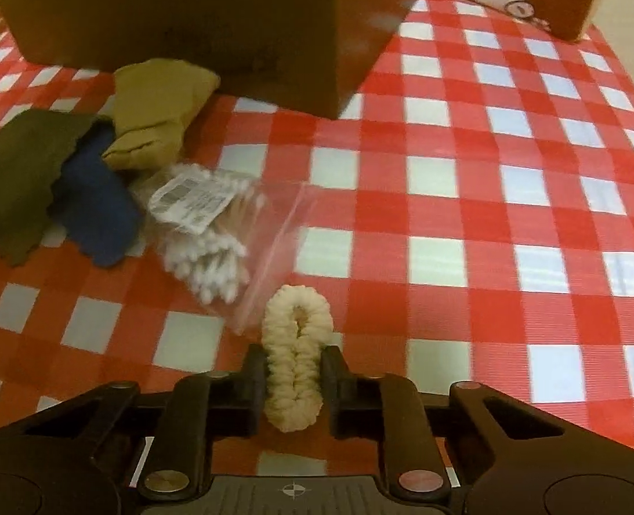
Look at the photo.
Input: Point (x=387, y=302) is how far from the camera?
Output: 19.5 cm
Input: Taking depth into account, what's the distance between the cream scrunchie at (x=296, y=362) and the desk at (x=497, y=199)?
Output: 15.4 cm
Input: Estimate how far point (x=585, y=148) lies from the brown box at (x=190, y=20) in the physical scene.
Output: 26.8 cm
Input: closest to cam between the desk at (x=497, y=199) and the cream scrunchie at (x=296, y=362)?
Output: The cream scrunchie
